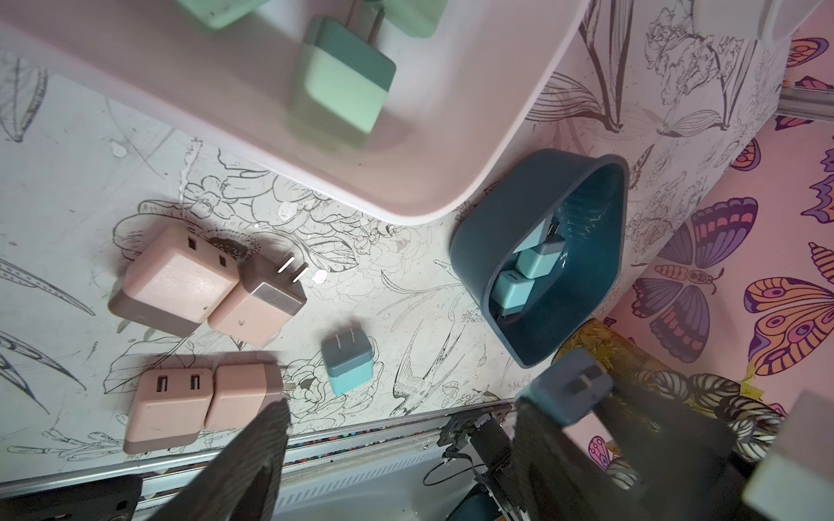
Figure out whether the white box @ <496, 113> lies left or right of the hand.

right

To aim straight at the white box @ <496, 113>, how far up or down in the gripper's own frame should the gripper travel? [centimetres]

8.1 cm up

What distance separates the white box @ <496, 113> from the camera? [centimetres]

16.5 cm

